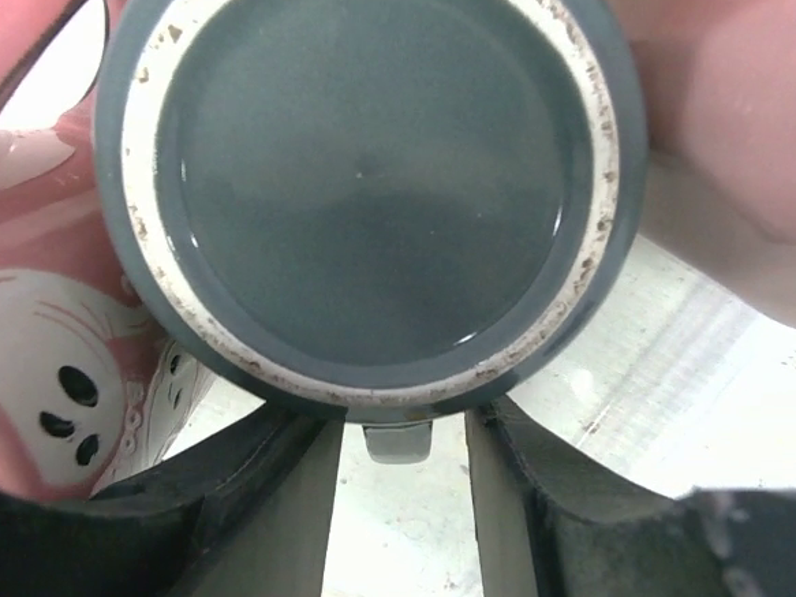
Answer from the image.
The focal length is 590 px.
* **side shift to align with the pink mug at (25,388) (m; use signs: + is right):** -0.047
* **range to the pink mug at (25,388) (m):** 0.077
